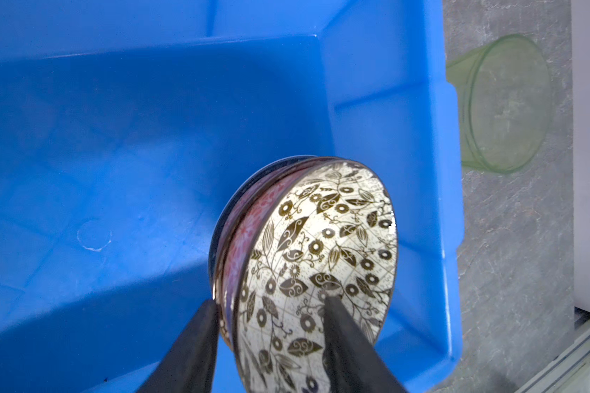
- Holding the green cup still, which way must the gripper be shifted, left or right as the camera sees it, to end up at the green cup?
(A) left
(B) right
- (B)
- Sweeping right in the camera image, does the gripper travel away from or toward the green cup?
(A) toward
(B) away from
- (A)
